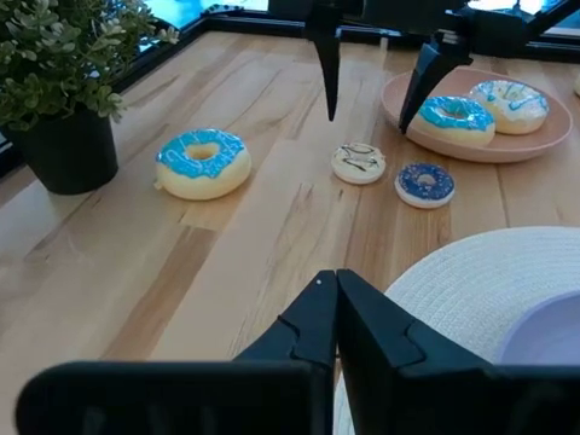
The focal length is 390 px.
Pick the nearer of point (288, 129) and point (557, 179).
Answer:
point (557, 179)
